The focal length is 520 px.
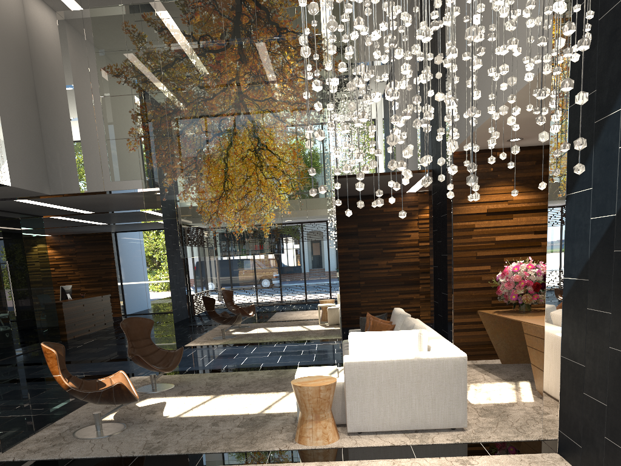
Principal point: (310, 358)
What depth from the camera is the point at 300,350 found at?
8.80 metres

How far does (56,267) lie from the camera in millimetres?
17569

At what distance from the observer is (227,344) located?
348 inches

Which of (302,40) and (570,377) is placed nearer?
(302,40)

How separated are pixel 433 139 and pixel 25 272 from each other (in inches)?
329

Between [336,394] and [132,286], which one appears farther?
[132,286]

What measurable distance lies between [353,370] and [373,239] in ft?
24.2

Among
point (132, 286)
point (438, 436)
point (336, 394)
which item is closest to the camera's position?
point (438, 436)

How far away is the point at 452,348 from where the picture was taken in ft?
15.2

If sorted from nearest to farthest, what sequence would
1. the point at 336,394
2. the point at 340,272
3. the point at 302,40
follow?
the point at 302,40, the point at 336,394, the point at 340,272

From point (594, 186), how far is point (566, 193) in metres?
0.39

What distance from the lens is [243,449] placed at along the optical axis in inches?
172

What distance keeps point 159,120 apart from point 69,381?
14.0 feet

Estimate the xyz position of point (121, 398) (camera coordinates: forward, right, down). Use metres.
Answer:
(4.90, -1.77, 0.38)

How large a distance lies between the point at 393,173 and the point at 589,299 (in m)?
5.72

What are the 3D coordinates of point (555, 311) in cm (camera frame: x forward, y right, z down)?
(383, 179, -35)

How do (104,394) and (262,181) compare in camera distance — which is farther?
(262,181)

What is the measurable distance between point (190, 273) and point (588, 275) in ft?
21.5

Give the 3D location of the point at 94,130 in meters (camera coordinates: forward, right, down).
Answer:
(8.28, -3.42, -3.61)

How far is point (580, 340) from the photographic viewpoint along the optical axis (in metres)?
3.46

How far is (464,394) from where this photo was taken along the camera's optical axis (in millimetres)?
4415

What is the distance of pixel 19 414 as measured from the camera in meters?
5.91

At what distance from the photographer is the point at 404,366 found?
4.39 m
